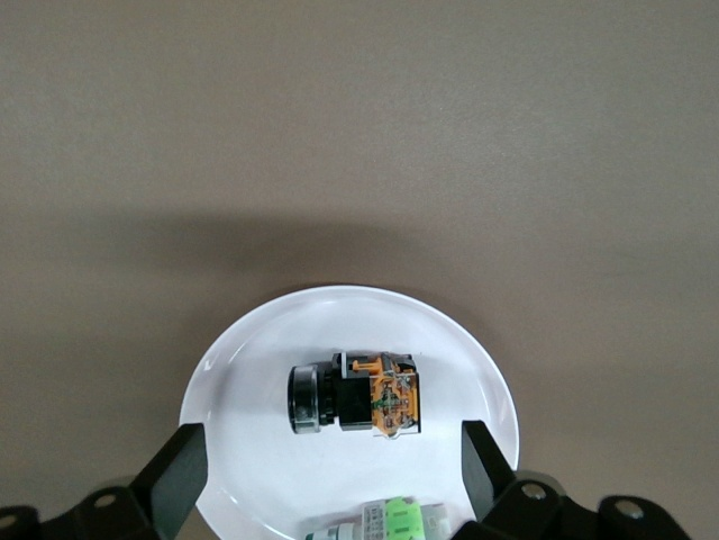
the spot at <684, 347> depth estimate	23.9 cm
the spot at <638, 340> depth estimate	23.9 cm
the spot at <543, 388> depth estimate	24.5 cm
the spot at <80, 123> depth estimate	22.6 cm
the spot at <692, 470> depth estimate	25.2 cm
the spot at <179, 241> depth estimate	23.6 cm
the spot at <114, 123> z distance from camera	22.6 cm
